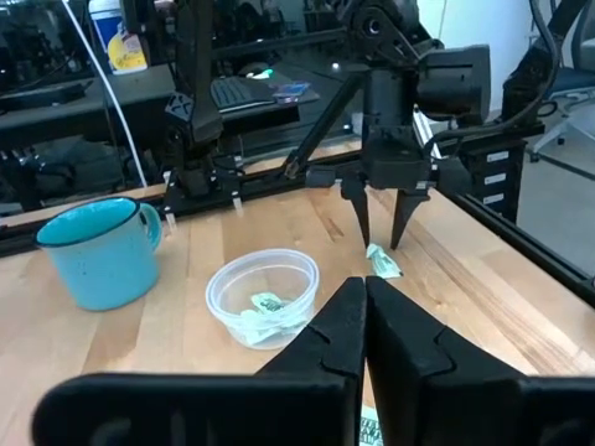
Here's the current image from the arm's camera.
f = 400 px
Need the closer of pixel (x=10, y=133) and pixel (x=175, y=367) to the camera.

Pixel (x=175, y=367).

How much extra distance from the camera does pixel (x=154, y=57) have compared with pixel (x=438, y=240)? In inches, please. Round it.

Pixel (x=154, y=57) is 29 inches farther back.

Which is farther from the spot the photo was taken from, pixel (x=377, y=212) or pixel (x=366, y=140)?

That's pixel (x=377, y=212).

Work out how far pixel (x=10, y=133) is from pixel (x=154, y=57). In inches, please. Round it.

Estimated: 19 inches.

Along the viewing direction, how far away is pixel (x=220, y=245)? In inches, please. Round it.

That's 22 inches.

